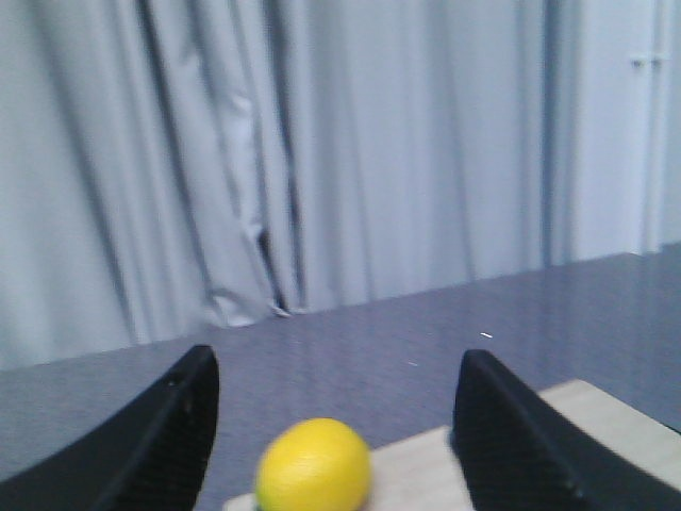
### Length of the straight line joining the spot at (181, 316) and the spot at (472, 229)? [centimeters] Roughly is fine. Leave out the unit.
48

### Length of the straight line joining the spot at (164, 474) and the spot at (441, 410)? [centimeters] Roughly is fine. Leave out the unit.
48

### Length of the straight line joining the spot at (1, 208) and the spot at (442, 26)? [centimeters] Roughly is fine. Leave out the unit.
60

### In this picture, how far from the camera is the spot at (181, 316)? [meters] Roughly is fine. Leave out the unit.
0.69

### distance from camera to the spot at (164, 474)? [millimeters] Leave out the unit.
83

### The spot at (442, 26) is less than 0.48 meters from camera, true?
No.

